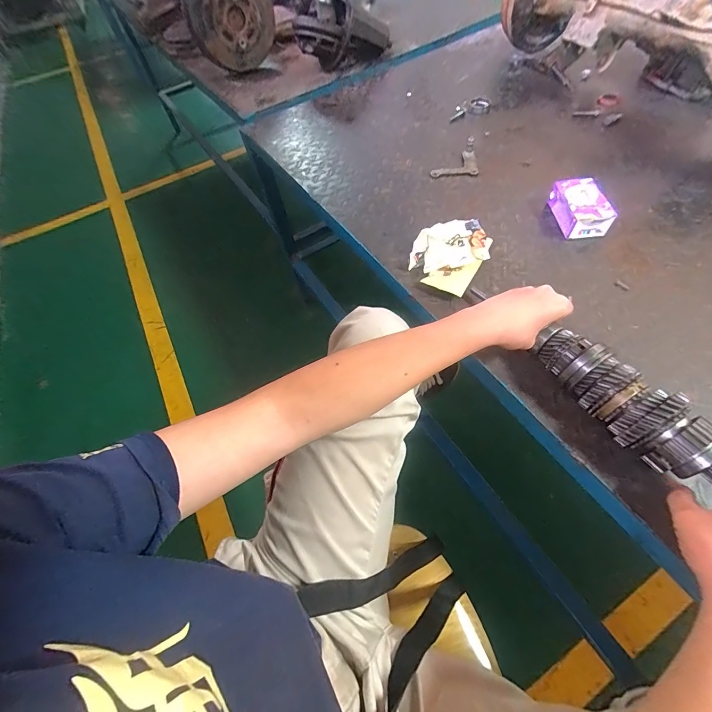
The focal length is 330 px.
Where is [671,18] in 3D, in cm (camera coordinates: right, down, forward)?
(59.4, -63.5, 62.5)

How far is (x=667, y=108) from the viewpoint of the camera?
756mm

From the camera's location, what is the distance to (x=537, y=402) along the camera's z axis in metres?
0.434

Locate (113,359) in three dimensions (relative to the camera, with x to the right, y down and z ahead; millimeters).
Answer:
(-1407, 20, 1922)

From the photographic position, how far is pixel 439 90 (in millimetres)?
911

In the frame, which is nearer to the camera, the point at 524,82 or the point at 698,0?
the point at 698,0

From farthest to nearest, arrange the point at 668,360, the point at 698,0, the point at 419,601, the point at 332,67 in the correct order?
the point at 332,67
the point at 698,0
the point at 419,601
the point at 668,360

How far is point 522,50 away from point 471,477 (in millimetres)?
1187

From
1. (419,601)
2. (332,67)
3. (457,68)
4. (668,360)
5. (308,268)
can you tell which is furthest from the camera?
(308,268)

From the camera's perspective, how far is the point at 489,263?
556 millimetres

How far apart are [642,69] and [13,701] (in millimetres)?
1378

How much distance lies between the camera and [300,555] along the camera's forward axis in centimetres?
40.2

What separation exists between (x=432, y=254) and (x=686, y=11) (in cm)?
65.8

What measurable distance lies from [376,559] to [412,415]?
7.67 inches

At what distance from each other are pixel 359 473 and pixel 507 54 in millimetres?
1220

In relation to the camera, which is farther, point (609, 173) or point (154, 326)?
point (154, 326)

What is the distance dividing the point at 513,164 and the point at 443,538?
2.849 feet

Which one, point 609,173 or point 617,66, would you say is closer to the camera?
point 609,173

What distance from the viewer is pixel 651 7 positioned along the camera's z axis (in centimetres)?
66.6

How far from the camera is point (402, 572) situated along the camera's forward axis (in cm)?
50.3

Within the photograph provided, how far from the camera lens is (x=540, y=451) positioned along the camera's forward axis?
0.775m

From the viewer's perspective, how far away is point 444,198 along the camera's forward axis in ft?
2.162

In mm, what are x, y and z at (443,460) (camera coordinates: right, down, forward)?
(221, 264, 838)
